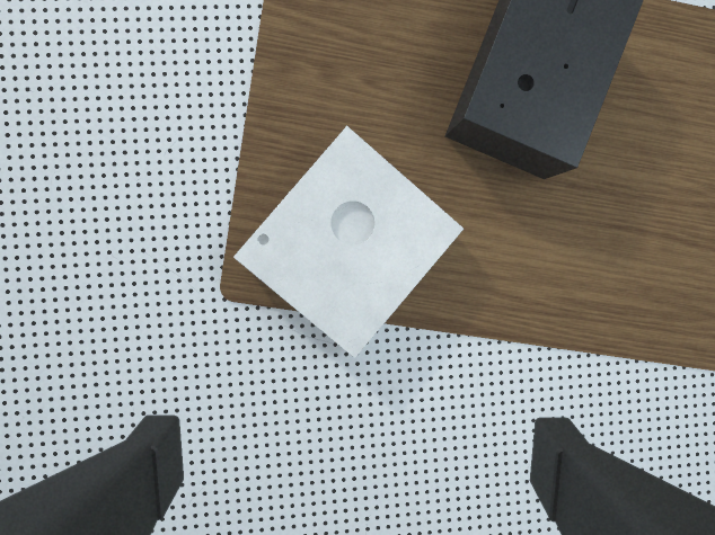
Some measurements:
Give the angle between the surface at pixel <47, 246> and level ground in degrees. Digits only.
0
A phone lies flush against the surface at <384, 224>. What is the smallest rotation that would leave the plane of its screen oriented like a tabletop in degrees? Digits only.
0
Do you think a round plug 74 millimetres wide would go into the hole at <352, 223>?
no
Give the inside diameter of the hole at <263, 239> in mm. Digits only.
10
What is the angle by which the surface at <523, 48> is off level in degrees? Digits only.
0
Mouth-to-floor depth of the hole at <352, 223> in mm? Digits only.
6
